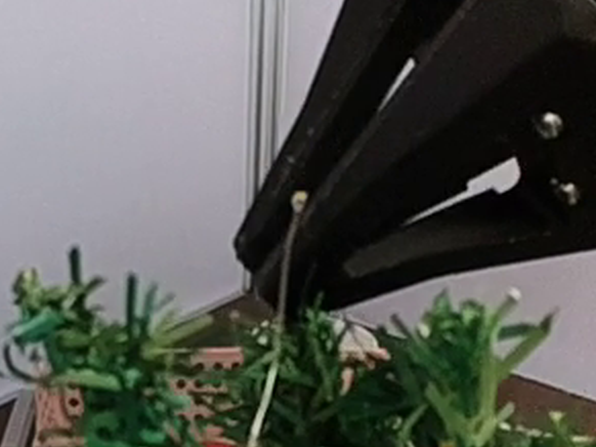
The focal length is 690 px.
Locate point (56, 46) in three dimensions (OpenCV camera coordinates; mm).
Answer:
(-227, -177, 627)

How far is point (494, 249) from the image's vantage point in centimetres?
14.2

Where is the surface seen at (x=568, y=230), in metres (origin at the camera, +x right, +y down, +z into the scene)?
(0.057, 0.000, 0.138)

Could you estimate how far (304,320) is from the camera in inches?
5.22

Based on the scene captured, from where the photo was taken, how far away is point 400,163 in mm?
120

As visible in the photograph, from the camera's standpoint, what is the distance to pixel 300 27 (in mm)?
881

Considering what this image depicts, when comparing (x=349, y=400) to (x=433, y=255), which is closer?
(x=349, y=400)

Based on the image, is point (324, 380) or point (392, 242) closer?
point (324, 380)

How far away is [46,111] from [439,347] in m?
0.597

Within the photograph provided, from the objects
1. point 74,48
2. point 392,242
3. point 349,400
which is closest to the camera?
point 349,400

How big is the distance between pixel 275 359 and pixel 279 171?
0.125 feet

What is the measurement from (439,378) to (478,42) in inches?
2.17

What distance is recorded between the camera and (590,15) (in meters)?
0.100

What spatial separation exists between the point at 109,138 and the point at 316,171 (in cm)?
61.0

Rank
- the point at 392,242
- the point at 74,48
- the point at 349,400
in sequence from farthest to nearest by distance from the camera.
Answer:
the point at 74,48
the point at 392,242
the point at 349,400

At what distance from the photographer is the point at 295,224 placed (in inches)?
5.26

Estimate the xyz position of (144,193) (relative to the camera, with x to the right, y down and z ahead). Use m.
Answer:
(-0.172, -0.035, 0.766)

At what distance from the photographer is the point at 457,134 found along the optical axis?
115 millimetres

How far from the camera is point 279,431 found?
117mm

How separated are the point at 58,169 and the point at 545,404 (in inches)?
21.75

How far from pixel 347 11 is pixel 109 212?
62.6 cm

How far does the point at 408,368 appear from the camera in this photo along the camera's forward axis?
0.360 ft
